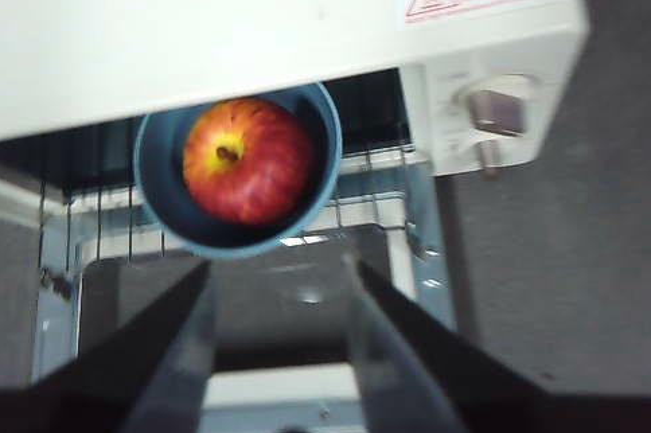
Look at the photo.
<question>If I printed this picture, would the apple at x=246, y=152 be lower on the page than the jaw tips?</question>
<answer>no</answer>
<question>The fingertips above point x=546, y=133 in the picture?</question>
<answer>no</answer>
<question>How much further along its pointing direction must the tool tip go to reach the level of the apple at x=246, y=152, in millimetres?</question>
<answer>185 millimetres</answer>
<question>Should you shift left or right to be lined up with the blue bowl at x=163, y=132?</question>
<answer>left</answer>
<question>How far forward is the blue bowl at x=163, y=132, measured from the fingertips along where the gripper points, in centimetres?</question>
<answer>20.6 centimetres</answer>
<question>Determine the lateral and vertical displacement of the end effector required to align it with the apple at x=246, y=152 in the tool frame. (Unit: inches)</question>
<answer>0.8 inches to the left / 1.6 inches down</answer>
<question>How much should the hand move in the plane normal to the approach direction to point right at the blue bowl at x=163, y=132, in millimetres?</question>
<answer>68 millimetres to the left / 37 millimetres down</answer>
